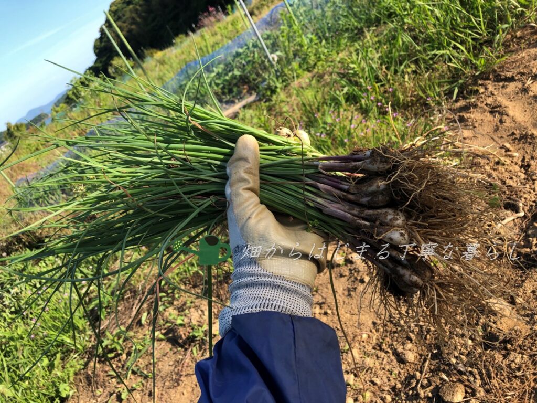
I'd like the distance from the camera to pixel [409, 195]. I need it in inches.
19.6 in
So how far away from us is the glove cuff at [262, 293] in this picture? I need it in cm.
46.5 cm
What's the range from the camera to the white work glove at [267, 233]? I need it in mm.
485 mm
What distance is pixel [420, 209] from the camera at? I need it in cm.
50.7 cm
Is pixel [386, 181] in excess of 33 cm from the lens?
yes
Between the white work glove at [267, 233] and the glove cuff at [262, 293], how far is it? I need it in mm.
61 mm
